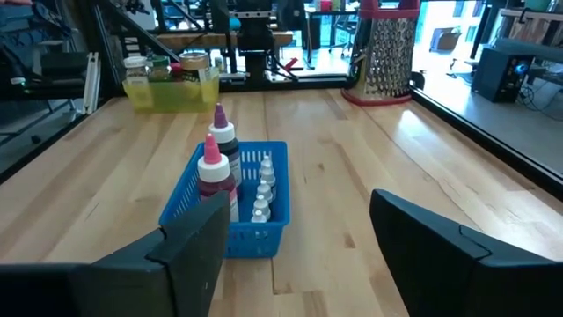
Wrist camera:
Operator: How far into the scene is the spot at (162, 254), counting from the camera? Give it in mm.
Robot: 61 millimetres
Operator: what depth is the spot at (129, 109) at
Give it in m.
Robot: 0.634 metres
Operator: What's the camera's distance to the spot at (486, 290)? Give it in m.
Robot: 0.056 metres
